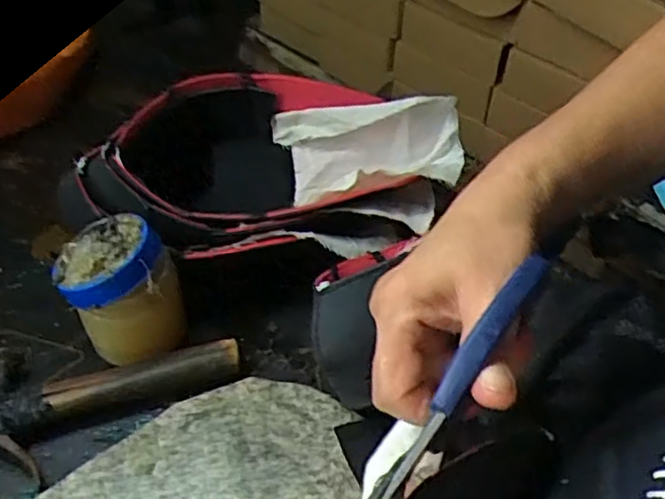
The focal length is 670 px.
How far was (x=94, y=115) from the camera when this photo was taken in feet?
2.682

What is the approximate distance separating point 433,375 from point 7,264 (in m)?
0.471

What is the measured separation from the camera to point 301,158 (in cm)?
60.7

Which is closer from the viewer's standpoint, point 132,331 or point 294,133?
point 132,331

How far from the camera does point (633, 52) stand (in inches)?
12.90

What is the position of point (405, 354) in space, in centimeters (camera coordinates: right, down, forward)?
(3.0, 4.3, 27.6)

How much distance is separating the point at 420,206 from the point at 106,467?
1.034 ft

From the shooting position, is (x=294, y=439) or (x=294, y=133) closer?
(x=294, y=439)

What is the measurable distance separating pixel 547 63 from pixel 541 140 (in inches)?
32.81

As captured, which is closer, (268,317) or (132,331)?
(132,331)

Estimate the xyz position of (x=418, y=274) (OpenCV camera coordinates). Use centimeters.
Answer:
(3.6, 1.0, 27.9)

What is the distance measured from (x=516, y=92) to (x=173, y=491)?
2.832 ft

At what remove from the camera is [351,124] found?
1.932ft

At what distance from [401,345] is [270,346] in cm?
27.9

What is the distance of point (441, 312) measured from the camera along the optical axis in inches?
10.92

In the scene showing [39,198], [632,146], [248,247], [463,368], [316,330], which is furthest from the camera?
[39,198]

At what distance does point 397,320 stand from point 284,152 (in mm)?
361

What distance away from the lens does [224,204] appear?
65.0cm

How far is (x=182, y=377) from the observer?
19.42 inches

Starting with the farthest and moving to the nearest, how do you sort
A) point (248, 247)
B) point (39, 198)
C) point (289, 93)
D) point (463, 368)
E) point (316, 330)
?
point (39, 198), point (289, 93), point (248, 247), point (316, 330), point (463, 368)

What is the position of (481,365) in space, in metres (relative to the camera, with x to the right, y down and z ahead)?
(0.054, 0.042, 0.243)

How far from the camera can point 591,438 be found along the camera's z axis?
28.7 centimetres

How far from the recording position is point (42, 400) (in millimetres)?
468
